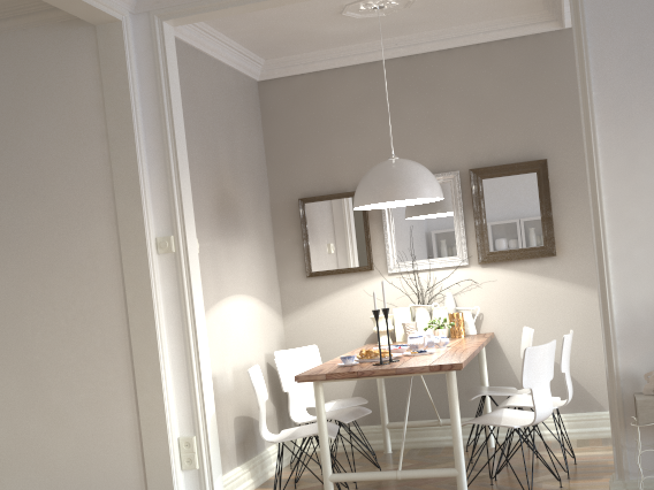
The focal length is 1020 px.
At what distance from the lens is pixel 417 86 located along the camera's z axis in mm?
7059

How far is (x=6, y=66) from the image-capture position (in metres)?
5.28

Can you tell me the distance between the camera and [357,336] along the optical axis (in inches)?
281

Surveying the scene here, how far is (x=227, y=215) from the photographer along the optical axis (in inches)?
250

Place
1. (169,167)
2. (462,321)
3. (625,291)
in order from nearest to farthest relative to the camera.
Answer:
(625,291), (169,167), (462,321)

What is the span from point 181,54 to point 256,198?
1.38 m

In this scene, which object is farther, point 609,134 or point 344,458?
point 344,458

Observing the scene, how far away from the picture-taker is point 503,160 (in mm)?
6924

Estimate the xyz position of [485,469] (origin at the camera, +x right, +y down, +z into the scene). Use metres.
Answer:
(0.94, 1.33, 6.04)

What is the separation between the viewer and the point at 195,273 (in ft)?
17.2

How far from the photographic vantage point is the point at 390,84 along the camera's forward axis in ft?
23.3

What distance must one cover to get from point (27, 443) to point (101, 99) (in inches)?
72.3

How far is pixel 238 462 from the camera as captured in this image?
6.01 m

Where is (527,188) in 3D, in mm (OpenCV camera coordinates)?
(1317, -369, 6877)

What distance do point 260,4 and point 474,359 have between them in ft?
9.80

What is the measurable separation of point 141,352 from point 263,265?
1.98 metres

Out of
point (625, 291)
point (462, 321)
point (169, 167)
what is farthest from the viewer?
point (462, 321)

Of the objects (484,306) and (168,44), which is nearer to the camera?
(168,44)

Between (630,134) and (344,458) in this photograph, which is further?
(344,458)

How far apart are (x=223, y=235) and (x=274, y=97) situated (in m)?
1.47

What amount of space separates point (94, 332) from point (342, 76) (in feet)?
9.49

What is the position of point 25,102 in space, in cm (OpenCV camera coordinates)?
(-156, -73, 525)

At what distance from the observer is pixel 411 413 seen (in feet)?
23.1
